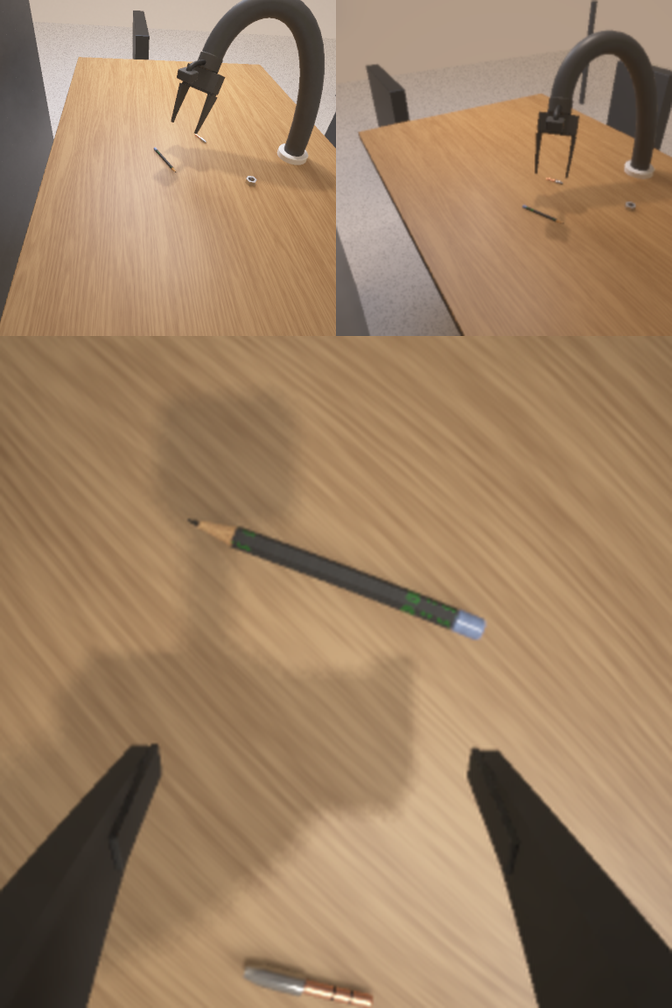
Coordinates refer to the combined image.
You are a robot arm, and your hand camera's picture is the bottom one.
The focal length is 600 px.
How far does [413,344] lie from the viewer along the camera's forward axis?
24.4 centimetres

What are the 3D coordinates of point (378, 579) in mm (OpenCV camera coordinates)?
(17, -36, 232)

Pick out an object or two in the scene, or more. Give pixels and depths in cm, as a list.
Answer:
- pencil (347, 579): 22.9 cm
- plug (300, 984): 22.1 cm

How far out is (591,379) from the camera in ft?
0.807

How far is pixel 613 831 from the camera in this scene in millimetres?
237

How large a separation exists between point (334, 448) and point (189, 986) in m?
0.239

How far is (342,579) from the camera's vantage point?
0.229 metres

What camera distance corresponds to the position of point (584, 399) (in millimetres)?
245

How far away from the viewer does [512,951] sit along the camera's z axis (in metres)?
0.233

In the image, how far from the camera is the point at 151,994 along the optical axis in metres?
0.227

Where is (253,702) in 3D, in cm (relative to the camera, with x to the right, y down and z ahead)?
(-3.3, 1.2, 23.4)

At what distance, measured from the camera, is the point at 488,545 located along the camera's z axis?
0.240 meters
